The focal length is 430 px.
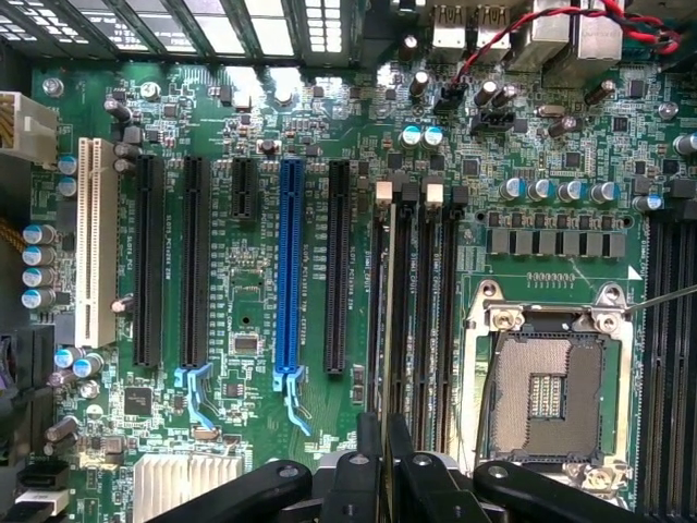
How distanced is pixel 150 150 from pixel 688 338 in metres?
0.256

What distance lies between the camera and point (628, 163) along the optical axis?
0.626 ft

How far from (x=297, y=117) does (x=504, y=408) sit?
0.159 meters

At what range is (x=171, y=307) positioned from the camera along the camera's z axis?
189 millimetres

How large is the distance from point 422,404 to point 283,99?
0.148 m

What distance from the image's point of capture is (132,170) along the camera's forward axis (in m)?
0.182

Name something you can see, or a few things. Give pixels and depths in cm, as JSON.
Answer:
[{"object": "CPU socket", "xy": [550, 392], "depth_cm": 19.2}, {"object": "ram", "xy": [382, 326], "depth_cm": 19.0}]

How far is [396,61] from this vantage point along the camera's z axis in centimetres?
18.9

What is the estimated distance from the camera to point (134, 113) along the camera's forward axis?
18.6cm

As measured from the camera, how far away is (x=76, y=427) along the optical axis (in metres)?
0.190

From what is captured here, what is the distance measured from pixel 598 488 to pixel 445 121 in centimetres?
17.7

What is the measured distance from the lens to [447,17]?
0.172 m

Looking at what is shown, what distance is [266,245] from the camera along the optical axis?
0.623ft

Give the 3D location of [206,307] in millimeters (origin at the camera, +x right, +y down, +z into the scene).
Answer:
(-62, 18, 189)

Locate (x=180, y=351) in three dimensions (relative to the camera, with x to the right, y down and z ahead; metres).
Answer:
(-0.073, 0.037, 0.185)
